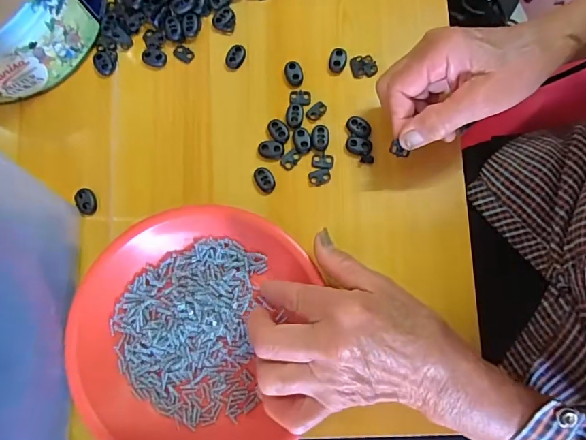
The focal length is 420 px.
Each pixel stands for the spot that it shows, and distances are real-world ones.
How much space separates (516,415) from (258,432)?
0.178 meters

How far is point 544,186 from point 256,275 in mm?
279

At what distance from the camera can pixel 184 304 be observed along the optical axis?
1.110 feet

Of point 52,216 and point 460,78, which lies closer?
point 460,78

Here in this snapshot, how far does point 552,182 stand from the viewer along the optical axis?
15.30 inches

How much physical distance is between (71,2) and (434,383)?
389mm

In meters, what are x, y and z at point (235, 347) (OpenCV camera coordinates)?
(-0.045, 0.100, 0.332)

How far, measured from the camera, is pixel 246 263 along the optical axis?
34.3cm

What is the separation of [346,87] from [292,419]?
10.60 inches

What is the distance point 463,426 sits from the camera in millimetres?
273

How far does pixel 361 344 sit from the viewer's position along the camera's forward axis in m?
0.260

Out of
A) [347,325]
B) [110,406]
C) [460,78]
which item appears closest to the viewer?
[347,325]

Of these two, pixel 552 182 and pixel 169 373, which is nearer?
pixel 169 373

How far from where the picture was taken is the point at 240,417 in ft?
1.070

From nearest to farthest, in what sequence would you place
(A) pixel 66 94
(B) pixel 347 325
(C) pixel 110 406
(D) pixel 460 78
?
(B) pixel 347 325, (D) pixel 460 78, (C) pixel 110 406, (A) pixel 66 94

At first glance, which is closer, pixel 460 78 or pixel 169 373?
pixel 460 78

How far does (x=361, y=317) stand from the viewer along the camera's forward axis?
0.262 m

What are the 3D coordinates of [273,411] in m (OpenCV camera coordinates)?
(-0.013, 0.127, 0.282)

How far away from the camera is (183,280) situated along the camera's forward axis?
0.342 m

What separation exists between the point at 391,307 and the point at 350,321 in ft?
0.105

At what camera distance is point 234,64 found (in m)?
0.375

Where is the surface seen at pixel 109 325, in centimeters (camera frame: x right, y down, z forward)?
(-14.3, 8.2, 33.4)

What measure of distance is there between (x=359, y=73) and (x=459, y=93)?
107 mm
